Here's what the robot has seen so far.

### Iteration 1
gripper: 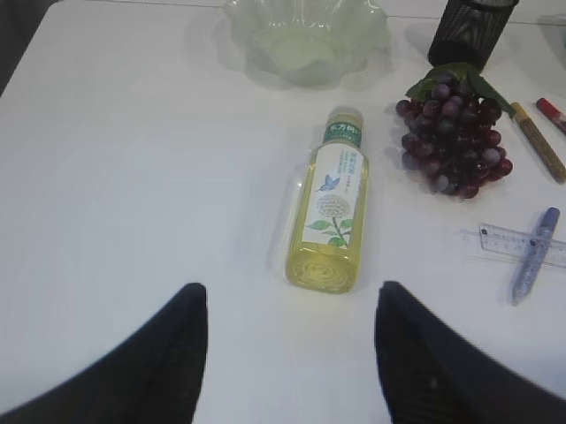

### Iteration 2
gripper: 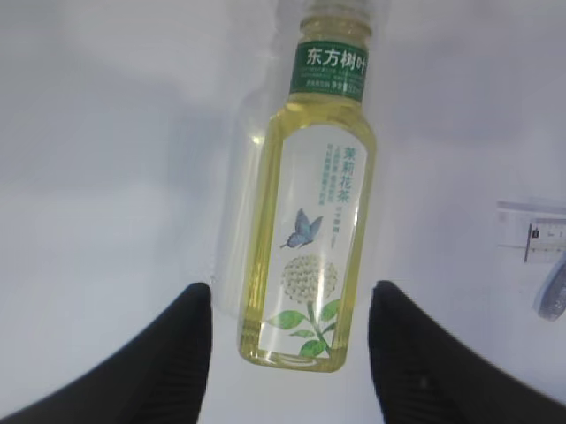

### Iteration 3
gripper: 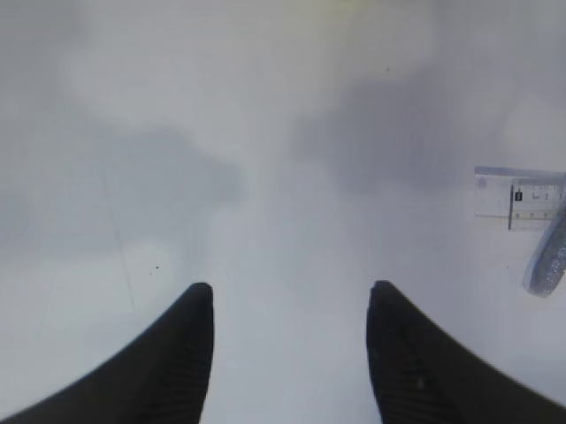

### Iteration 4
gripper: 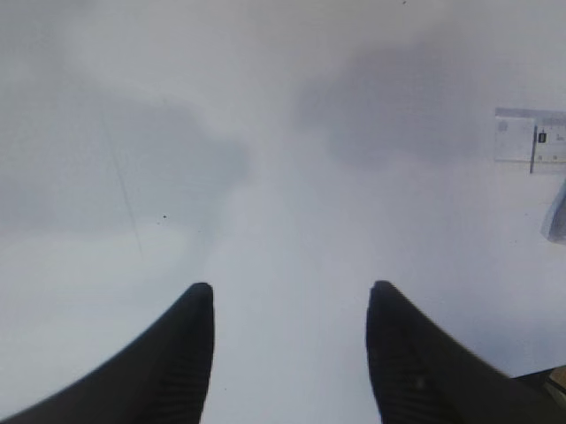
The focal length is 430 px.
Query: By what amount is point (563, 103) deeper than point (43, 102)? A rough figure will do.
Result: 3cm.
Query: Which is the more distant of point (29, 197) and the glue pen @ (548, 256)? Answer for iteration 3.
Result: The glue pen @ (548, 256).
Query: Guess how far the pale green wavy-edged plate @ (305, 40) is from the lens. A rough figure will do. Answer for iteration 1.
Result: 62cm.
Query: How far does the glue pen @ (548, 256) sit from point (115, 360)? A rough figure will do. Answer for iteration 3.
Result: 27cm.
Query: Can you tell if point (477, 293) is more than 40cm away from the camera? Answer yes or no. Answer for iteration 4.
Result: No.
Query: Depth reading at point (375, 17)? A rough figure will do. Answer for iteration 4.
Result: 24cm.
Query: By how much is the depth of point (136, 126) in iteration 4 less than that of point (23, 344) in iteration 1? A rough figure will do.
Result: 11cm.
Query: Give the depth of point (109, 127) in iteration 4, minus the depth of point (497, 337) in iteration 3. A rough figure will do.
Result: -4cm.
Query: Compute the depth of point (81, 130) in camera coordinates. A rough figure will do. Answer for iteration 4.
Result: 22cm.
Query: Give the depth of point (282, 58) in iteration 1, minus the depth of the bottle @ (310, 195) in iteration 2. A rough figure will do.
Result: 37cm.
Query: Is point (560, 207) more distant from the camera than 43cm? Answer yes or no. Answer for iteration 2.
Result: No.
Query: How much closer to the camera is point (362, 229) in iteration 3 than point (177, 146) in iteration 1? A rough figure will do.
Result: 23cm.
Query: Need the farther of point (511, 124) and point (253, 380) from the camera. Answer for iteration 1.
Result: Point (511, 124).
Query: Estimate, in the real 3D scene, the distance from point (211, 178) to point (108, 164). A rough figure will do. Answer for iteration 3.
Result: 5cm.
